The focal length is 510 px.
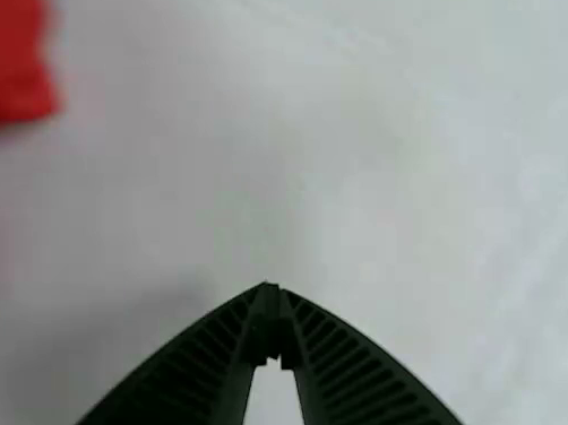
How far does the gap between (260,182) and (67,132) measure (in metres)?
0.064

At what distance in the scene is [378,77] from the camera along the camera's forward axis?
181 millimetres

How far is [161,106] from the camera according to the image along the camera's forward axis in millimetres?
169

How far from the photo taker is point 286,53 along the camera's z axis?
0.173 m

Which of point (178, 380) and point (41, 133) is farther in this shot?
point (41, 133)

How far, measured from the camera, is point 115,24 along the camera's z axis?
17.1 cm

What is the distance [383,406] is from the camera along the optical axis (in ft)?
0.289

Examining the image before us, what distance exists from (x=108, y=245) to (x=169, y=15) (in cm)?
7.7

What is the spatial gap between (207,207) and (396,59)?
0.281 feet

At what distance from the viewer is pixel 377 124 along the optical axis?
0.180 meters

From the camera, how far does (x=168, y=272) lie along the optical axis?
0.541 ft

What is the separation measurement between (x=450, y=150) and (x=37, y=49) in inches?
5.77

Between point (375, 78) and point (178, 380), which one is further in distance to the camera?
point (375, 78)

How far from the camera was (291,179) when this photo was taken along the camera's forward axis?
0.168m

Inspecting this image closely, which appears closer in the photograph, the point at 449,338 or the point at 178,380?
the point at 178,380

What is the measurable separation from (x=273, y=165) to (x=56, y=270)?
7.7 centimetres

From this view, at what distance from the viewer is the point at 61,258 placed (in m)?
0.167

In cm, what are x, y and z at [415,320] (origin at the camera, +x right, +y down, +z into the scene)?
(4.9, 4.1, 18.9)

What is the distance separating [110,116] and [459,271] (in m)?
0.136

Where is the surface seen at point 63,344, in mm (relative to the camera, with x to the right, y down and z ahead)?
(-71, 42, 166)

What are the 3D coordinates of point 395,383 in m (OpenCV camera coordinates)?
(0.021, 0.032, 0.094)
